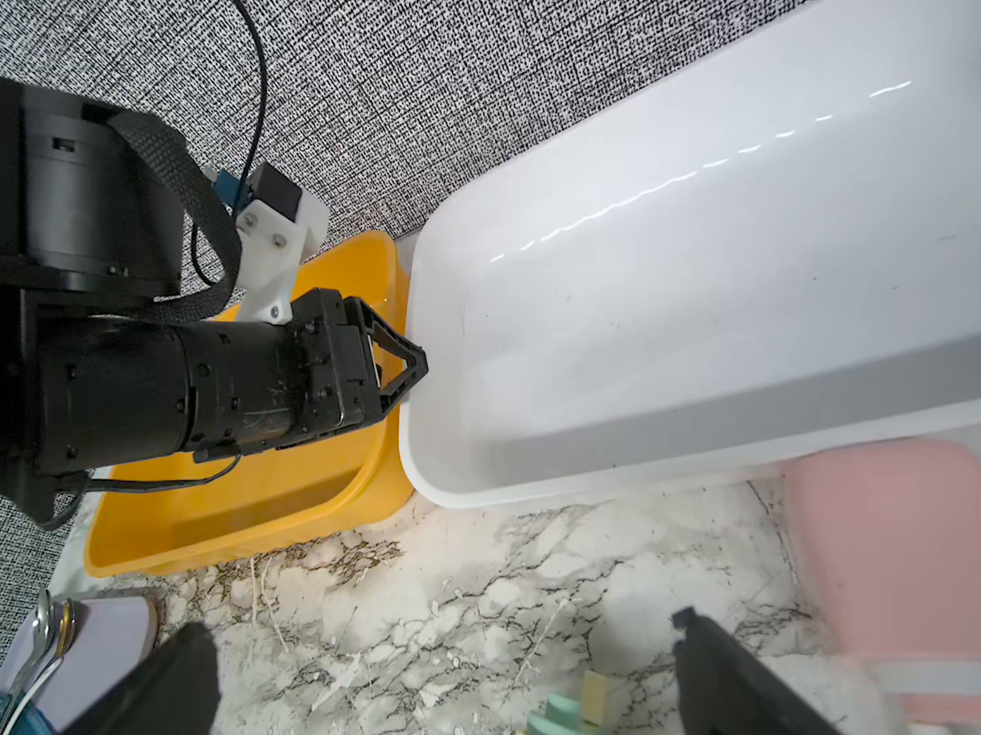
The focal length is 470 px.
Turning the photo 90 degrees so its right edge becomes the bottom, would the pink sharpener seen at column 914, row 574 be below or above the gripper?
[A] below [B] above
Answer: A
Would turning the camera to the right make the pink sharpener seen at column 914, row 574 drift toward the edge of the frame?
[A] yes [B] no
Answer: B
